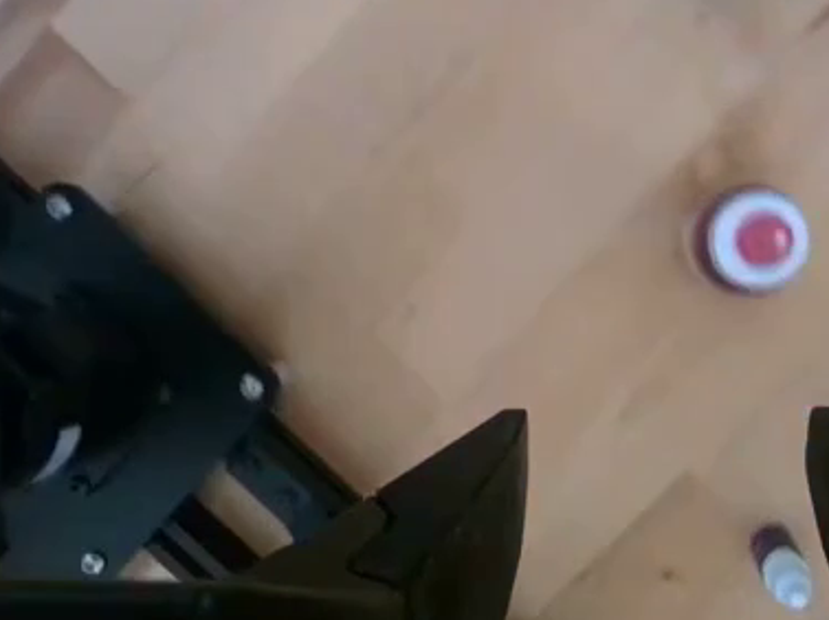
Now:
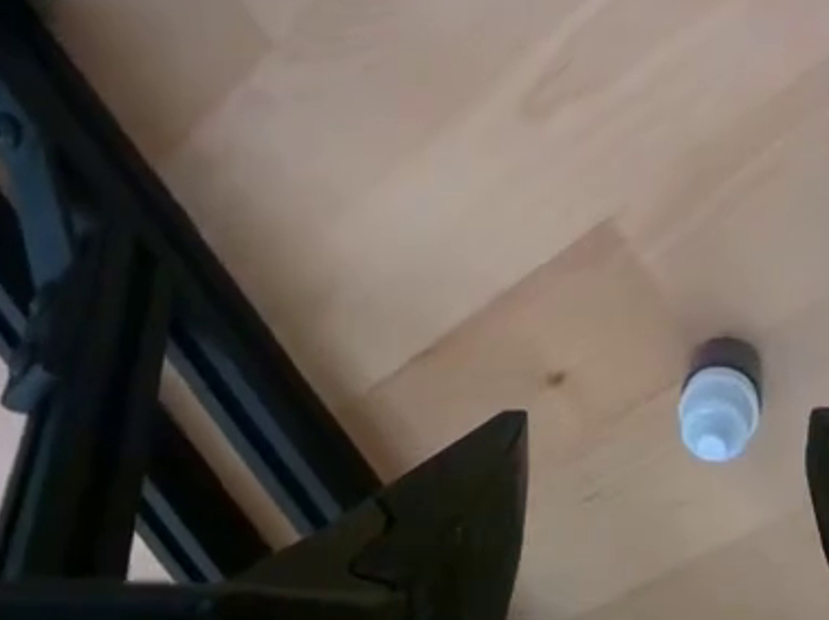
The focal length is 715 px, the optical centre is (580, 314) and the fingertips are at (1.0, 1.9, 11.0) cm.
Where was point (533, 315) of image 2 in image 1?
[645, 540]
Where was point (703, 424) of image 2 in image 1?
[787, 586]
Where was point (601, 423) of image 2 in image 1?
[704, 595]
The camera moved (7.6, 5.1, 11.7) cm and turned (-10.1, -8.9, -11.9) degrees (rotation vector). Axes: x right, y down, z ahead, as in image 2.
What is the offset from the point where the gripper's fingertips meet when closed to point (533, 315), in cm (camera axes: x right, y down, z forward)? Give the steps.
In image 1: (645, 540)
Lens distortion: small
Corrected for the turn = (645, 540) rotated by (10.1, 8.9, 11.9) degrees = (719, 431)
Parallax in x = 719 - 533 = 186 px
Pixels from centre = 719 - 580 = 139 px
Depth = (focal length × move right - pixels from centre × move ahead) / parallax = (715 × 7.6 - 139 × 11.7) / 186 = (5434 - 1626.3) / 186 = 3807.7 / 186 = 20.5 cm
Right of the camera = (x - centre x) × depth / focal length = (533 - 580) × 20.5 / 715 = -1.3 cm
Down from the camera = (y - centre y) × depth / focal length = (315 - 314) × 20.5 / 715 = 0.0 cm
From the fingertips = (right, down, depth) - fingertips = (-1.3, 0.0, 20.5) - (1.0, 1.9, 11.0) = (-2.3, -1.9, 9.5) cm
Is that point where the fingertips would close? no
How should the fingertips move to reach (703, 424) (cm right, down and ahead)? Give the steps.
In image 1: (787, 586)
Lens distortion: small
Corrected for the turn = (787, 586) rotated by (10.1, 8.9, 11.9) degrees = (849, 507)
Parallax in x = 849 - 703 = 146 px
Pixels from centre = 849 - 580 = 269 px
Depth = (focal length × move right - pixels from centre × move ahead) / parallax = (715 × 7.6 - 269 × 11.7) / 146 = (5434 - 3147.3) / 146 = 2286.7 / 146 = 15.7 cm
Right of the camera = (x - centre x) × depth / focal length = (703 - 580) × 15.7 / 715 = 2.7 cm
Down from the camera = (y - centre y) × depth / focal length = (424 - 314) × 15.7 / 715 = 2.4 cm
From the fingertips = (right, down, depth) - fingertips = (2.7, 2.4, 15.7) - (1.0, 1.9, 11.0) = (1.7, 0.5, 4.7) cm
Is that point where the fingertips would close? no
